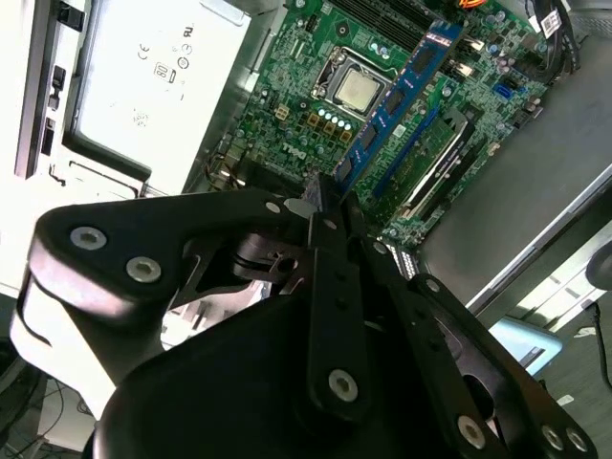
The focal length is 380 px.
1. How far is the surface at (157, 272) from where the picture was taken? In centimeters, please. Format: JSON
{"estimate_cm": 7.3}
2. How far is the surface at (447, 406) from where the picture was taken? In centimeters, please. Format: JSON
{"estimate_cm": 6.9}
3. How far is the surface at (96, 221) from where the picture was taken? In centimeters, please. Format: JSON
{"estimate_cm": 7.7}
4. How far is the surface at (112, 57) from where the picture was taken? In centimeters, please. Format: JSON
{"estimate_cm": 21.9}
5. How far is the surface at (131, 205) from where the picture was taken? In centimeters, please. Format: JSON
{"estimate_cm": 8.5}
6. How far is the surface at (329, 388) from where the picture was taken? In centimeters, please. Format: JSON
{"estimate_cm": 6.3}
